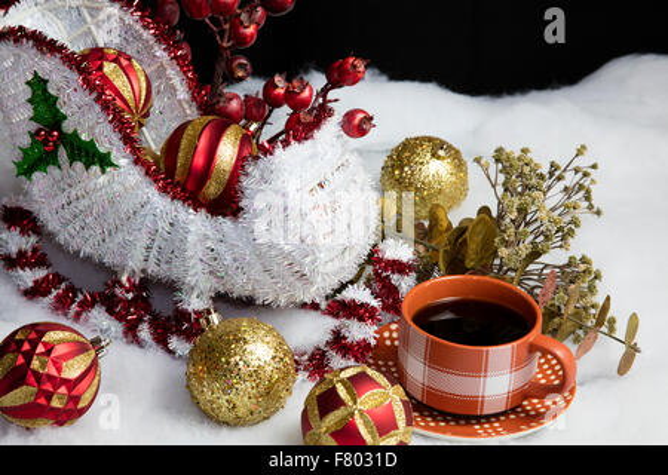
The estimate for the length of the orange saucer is 12.5 centimeters.
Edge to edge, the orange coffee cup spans 11.2 centimeters.
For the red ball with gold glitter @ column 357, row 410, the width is 6.6 centimeters.
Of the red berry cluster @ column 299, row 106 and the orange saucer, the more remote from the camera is the red berry cluster.
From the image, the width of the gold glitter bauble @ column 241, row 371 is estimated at 6.8 centimeters.
